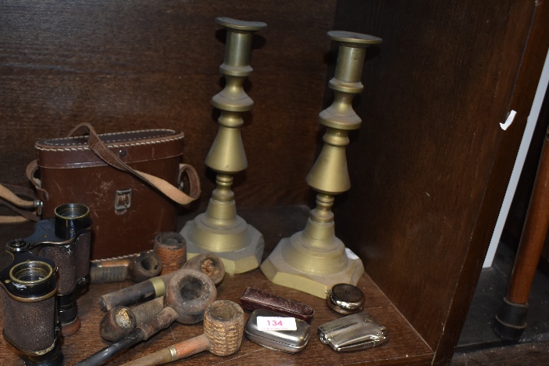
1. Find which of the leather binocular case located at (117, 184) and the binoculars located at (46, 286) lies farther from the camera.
The leather binocular case is further away.
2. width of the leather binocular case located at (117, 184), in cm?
It measures about 17.8 centimetres.
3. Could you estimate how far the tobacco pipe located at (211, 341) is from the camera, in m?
Approximately 0.725 metres.
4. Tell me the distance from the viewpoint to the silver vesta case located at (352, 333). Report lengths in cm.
75.8 centimetres or so.
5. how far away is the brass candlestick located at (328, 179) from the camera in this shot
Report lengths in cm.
80.9 centimetres from the camera.
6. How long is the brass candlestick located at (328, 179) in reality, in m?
It's about 0.274 metres long.
